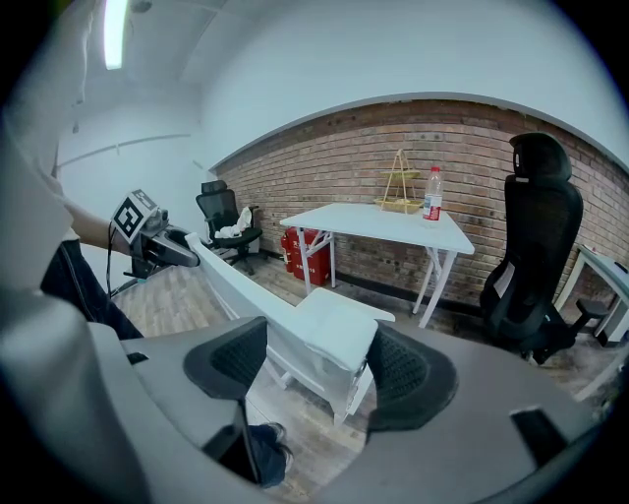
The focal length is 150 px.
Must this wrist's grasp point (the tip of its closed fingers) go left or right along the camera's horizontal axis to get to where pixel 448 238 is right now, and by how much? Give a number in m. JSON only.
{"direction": "right", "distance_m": 0.439}

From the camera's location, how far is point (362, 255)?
47.85 inches

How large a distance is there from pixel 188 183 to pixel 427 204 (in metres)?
3.149

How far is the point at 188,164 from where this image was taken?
1.899m

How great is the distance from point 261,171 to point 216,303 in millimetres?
1472

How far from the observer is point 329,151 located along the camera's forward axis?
1.033 meters

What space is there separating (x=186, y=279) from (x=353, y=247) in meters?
2.145

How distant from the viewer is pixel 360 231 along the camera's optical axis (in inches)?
20.23

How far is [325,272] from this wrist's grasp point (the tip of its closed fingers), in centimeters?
130.3

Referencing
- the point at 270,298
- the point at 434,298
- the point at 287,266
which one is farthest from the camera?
the point at 287,266

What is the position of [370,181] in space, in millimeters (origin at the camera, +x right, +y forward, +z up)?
(380, 961, 458)

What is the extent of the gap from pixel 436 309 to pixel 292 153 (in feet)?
5.953

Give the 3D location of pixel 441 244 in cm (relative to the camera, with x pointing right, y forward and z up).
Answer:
(37.3, 36.5, 0.8)

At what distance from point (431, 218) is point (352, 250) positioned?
2.678ft

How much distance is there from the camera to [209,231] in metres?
1.497

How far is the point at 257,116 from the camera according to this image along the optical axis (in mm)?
1109

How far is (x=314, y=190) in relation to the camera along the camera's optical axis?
4.107ft

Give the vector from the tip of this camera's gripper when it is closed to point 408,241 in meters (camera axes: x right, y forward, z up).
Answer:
(0.296, 0.316, 0.070)

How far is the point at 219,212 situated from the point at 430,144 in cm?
217.1

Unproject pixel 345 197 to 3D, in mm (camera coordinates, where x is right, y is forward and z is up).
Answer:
(231, 1113, 386)

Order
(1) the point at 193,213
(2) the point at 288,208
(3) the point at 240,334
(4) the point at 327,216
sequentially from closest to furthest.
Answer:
(3) the point at 240,334, (4) the point at 327,216, (2) the point at 288,208, (1) the point at 193,213

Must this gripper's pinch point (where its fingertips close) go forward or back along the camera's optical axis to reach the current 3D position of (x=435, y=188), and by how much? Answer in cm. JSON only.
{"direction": "forward", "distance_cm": 31.4}

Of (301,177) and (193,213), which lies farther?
(193,213)

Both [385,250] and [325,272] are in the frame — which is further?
[325,272]

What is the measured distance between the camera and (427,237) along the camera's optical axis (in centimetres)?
41.3

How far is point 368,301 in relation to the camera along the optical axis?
1.159m

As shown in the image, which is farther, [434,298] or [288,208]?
[288,208]
